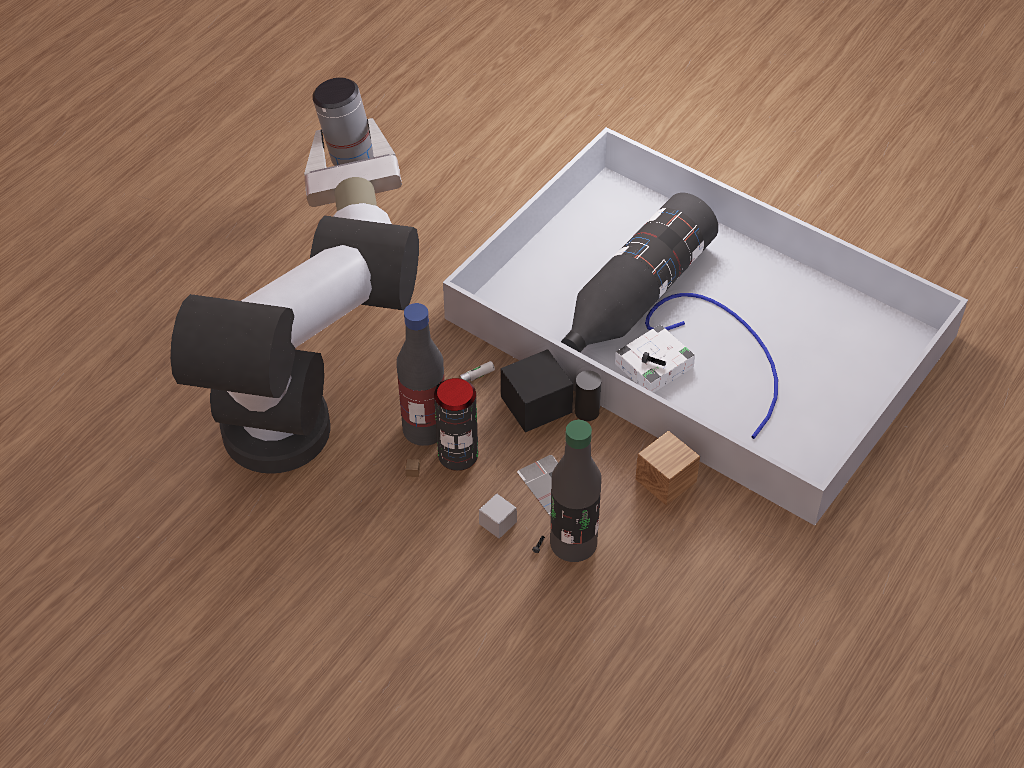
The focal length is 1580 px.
(1) how far away is the can at [343, 120] from the bottle at [575, 497]
Measure in feet. Leave out the unit.
Solution: 2
(2) How far does the bottle at [575, 497] lie from the point of view of this shot, in feet? Leave out the unit.
Solution: 6
(3) How far is the block at [667, 467] to the spot at [912, 373], in feet? Leave out the unit.
Solution: 1
(4) How far is the spot at [687, 248] from the spot at [67, 219], in feet? Leave out the unit.
Solution: 3
(5) Is the camera closer to the can at [343, 120] than to the spot at [373, 733]?
Solution: No.
